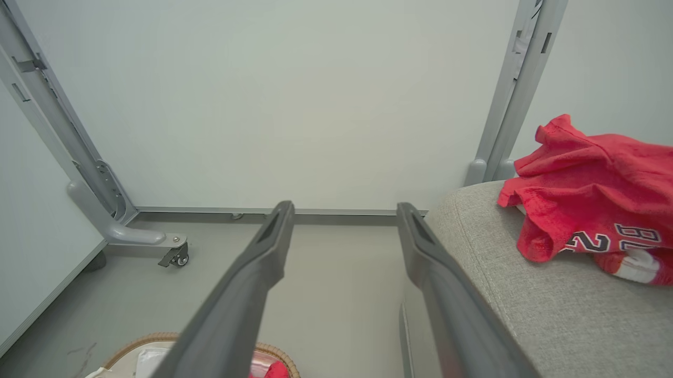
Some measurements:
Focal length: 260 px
Is it the case that pixel (181, 289) lies farther from the camera than pixel (537, 269)?
Answer:
Yes
Is it the case that pixel (292, 86) lies farther from the camera than pixel (516, 265)?
Answer:
Yes
Is it the case that pixel (362, 329) lies farther from the camera than pixel (416, 315)?
Answer:
Yes
Estimate the distance between the camera and pixel (85, 347). Give it in inches. No need to be exact.
Answer:
20
